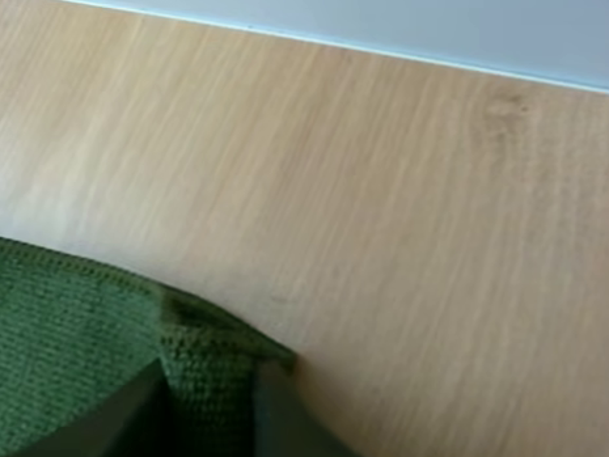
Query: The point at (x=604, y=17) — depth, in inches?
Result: 5.1 inches
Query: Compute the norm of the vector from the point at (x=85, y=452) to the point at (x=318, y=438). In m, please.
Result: 0.035 metres
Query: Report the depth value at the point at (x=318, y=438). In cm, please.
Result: 7.9 centimetres
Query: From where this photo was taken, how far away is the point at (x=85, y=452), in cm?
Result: 6.8 centimetres
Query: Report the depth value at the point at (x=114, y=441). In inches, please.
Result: 2.8 inches
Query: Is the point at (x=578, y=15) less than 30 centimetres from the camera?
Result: yes
